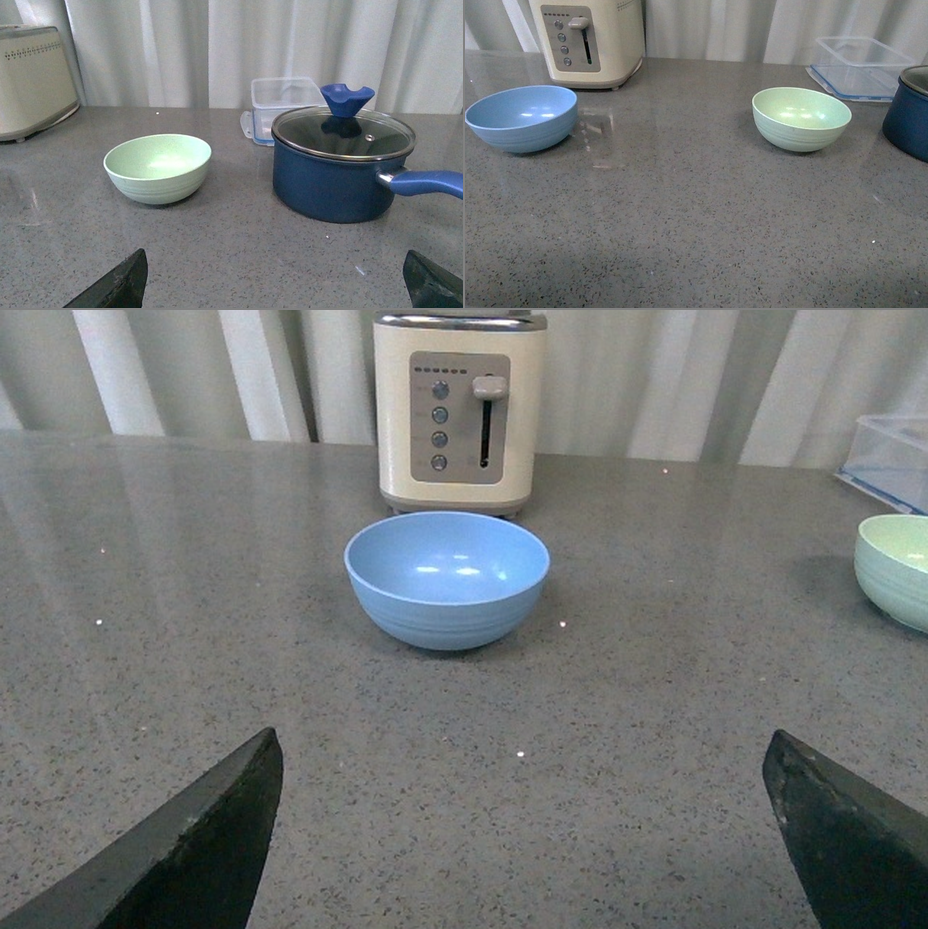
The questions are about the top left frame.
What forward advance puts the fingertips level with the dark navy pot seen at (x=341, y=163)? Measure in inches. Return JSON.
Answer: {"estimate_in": 8.5}
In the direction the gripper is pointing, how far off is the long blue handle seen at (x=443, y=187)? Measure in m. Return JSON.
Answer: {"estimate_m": 0.162}
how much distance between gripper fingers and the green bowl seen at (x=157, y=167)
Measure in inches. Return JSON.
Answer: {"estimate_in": 15.2}
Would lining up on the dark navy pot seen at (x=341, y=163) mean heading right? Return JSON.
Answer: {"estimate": true}
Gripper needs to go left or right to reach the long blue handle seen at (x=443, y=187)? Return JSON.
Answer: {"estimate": "right"}
